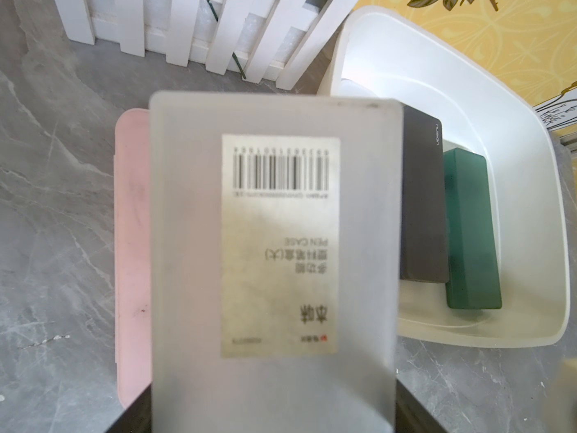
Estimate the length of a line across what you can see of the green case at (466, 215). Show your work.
Actual size ≈ 19.2 cm
Opposite edges: (460, 148), (475, 309)
Apparent size = √((475 - 460)² + (309 - 148)²) = 162 px
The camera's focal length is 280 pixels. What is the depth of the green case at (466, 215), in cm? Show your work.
Distance from the camera = focal length × actual size / apparent size = 280 × 19.2 / 162 = 33.2 cm
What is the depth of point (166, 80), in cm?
24.5
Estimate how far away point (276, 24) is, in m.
0.216
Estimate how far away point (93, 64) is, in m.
0.222
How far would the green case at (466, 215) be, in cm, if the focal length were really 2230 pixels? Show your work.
Distance from the camera = focal length × actual size / apparent size = 2230 × 19.2 / 162 = 264.3 cm
